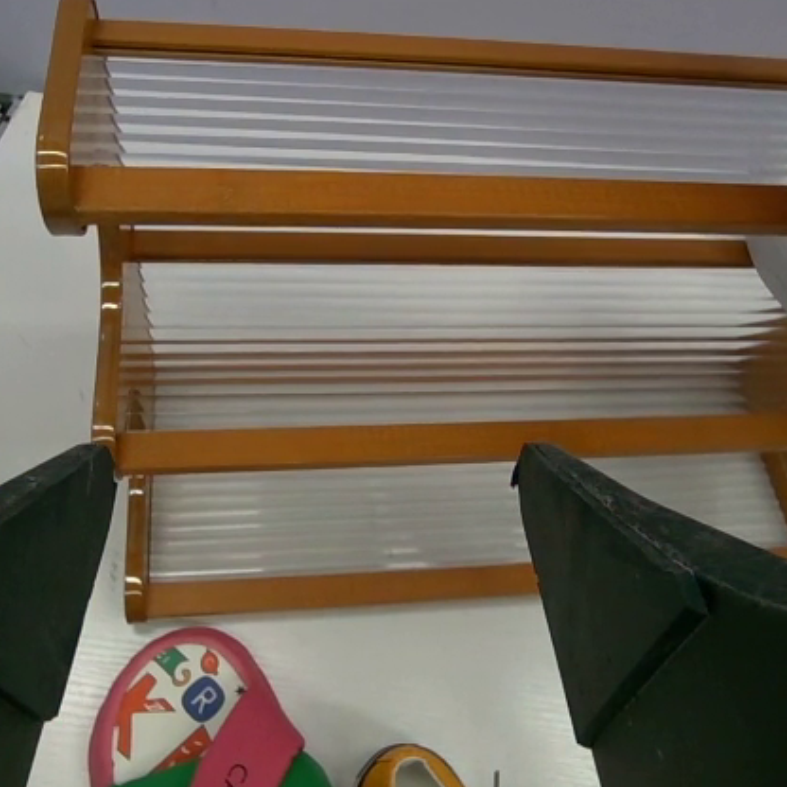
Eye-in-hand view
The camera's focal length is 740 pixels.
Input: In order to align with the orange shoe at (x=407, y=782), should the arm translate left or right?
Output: right
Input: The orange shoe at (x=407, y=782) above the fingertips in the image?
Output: no
